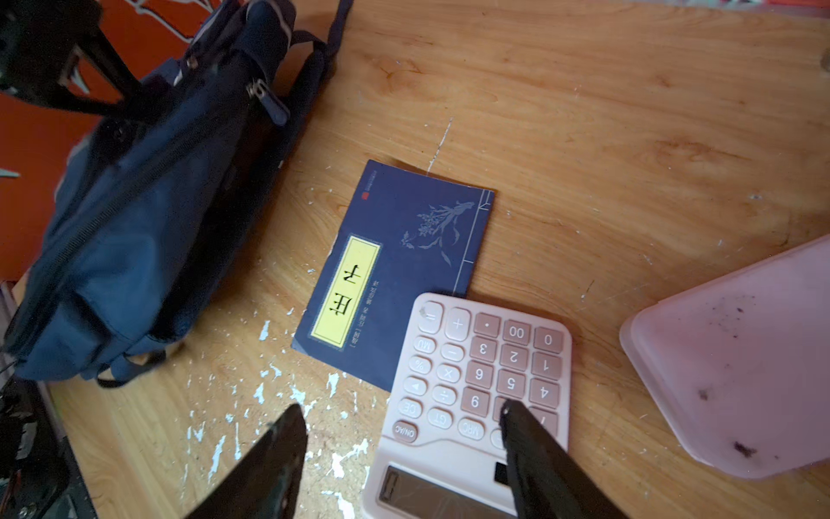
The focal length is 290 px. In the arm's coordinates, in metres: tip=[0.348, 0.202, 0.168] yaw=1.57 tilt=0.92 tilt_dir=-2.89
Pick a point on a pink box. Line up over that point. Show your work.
Pink box: pixel (740, 359)
Where the gripper would land: (458, 398)
Error right in the picture: about 0.163 m
Error up in the picture: about 0.020 m
Picture right, in the arm's axes = (cos(yaw), sin(yaw)) = (cos(1.57), sin(1.57)) = (0.001, 1.000)
Picture up, in the arm's axes = (-sin(yaw), cos(yaw)) = (-1.000, 0.001)
Move = error right * picture right + error up * picture up = 0.163 * (0.001, 1.000) + 0.020 * (-1.000, 0.001) = (-0.020, 0.163) m
Goal = tip + move = (0.348, 0.202) + (-0.020, 0.163) = (0.328, 0.365) m
Length of the move = sqrt((-0.020)^2 + 0.163^2) = 0.164 m
Lined up already (within 0.02 m)? 0.164 >= 0.02, so no
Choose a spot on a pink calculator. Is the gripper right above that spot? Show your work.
Pink calculator: pixel (485, 359)
Where the gripper would land: (458, 398)
Error right in the picture: about 0.021 m
Error up in the picture: about 0.024 m
Picture right, in the arm's axes = (cos(yaw), sin(yaw)) = (cos(1.57), sin(1.57)) = (0.001, 1.000)
Picture up, in the arm's axes = (-sin(yaw), cos(yaw)) = (-1.000, 0.001)
Move = error right * picture right + error up * picture up = 0.021 * (0.001, 1.000) + 0.024 * (-1.000, 0.001) = (-0.024, 0.021) m
Goal = tip + move = (0.348, 0.202) + (-0.024, 0.021) = (0.324, 0.223) m
Length of the move = sqrt((-0.024)^2 + 0.021^2) = 0.032 m
Lined up (within 0.02 m)? 0.032 >= 0.02, so no
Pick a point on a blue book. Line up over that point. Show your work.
Blue book: pixel (404, 269)
Where the gripper would land: (458, 398)
Error right in the picture: about -0.043 m
Error up in the picture: about 0.099 m
Picture right, in the arm's axes = (cos(yaw), sin(yaw)) = (cos(1.57), sin(1.57)) = (0.001, 1.000)
Picture up, in the arm's axes = (-sin(yaw), cos(yaw)) = (-1.000, 0.001)
Move = error right * picture right + error up * picture up = -0.043 * (0.001, 1.000) + 0.099 * (-1.000, 0.001) = (-0.099, -0.043) m
Goal = tip + move = (0.348, 0.202) + (-0.099, -0.043) = (0.249, 0.159) m
Length of the move = sqrt((-0.099)^2 + (-0.043)^2) = 0.108 m
Lined up already (within 0.02 m)? 0.108 >= 0.02, so no
